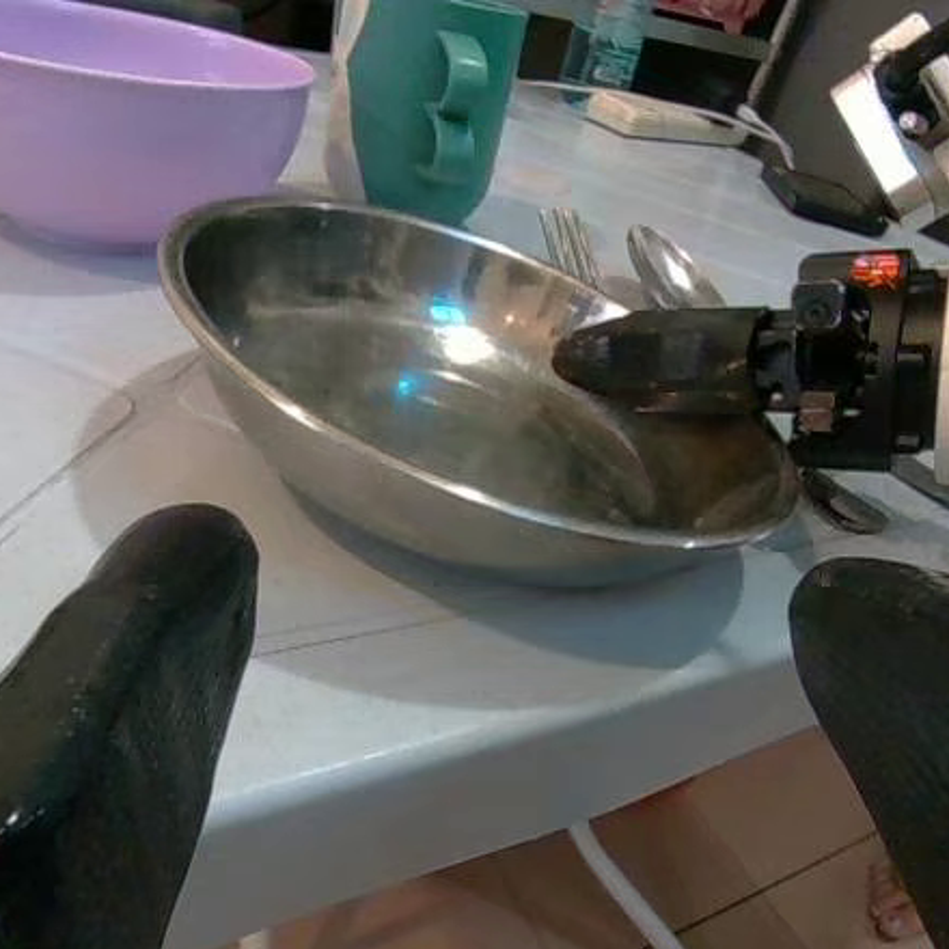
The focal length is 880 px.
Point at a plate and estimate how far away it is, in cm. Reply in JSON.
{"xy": [428, 389], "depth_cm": 26.2}
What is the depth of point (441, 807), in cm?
16.4
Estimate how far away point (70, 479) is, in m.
0.195
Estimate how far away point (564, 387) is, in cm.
27.5
